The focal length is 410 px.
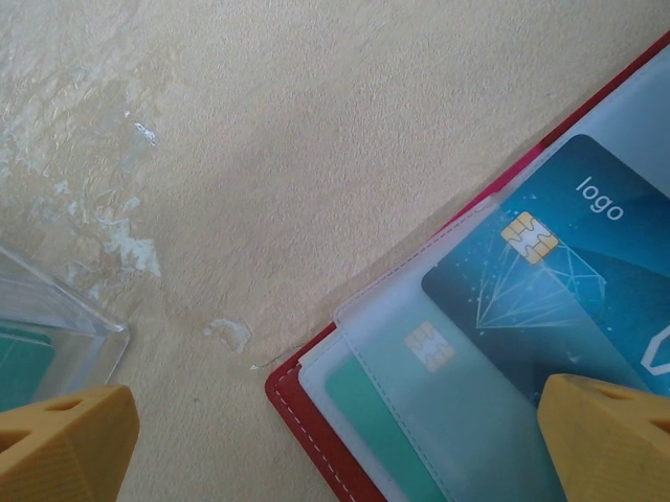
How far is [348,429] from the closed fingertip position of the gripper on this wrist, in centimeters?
1.5

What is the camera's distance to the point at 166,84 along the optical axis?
146mm

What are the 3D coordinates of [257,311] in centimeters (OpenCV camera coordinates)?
(-2.2, 1.9, 12.3)

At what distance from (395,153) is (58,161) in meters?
0.12

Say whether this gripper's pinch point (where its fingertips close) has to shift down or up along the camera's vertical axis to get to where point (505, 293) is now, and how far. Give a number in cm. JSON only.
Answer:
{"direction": "up", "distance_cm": 2.3}

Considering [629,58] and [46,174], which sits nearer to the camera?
[629,58]

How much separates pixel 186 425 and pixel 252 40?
129 millimetres

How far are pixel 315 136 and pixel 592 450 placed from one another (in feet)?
0.35

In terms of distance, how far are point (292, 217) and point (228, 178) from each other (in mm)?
26

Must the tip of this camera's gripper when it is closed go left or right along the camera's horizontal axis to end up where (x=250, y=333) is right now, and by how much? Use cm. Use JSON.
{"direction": "left", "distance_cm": 2.5}

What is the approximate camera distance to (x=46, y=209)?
0.15 m

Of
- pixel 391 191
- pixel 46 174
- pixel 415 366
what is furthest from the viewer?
pixel 46 174

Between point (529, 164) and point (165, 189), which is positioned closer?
point (529, 164)

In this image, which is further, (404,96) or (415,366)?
(404,96)

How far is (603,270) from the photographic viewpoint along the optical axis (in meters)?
0.09

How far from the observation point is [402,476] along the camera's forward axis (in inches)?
3.84

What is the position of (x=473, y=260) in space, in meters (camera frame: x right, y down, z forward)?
(0.036, 0.003, 0.102)

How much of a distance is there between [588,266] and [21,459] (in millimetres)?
116

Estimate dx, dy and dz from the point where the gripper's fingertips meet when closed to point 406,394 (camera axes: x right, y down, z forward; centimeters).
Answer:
(1.8, 0.2, 0.6)

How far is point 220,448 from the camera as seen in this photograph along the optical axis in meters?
0.12

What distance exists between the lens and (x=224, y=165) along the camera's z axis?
13.5cm

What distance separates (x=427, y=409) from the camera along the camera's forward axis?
98 millimetres

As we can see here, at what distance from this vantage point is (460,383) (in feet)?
0.32

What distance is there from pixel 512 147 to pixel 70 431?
124 millimetres

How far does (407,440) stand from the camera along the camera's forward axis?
0.322 ft

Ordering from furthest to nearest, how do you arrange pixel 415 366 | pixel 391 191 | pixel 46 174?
pixel 46 174, pixel 391 191, pixel 415 366

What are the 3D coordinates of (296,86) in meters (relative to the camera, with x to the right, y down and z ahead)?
(-0.011, -0.054, 0.135)
